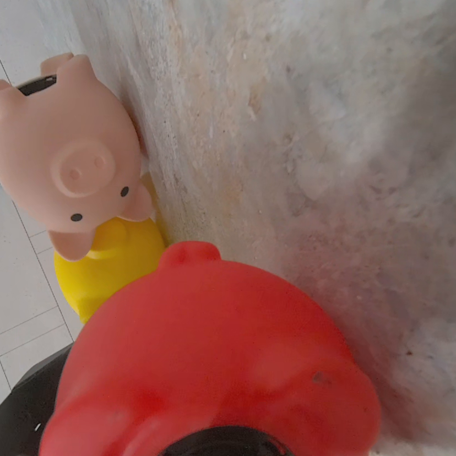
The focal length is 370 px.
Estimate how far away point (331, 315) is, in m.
0.137
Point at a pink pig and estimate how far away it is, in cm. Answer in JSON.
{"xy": [61, 136], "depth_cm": 22.8}
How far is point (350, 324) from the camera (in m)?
0.128
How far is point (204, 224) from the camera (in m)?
0.233
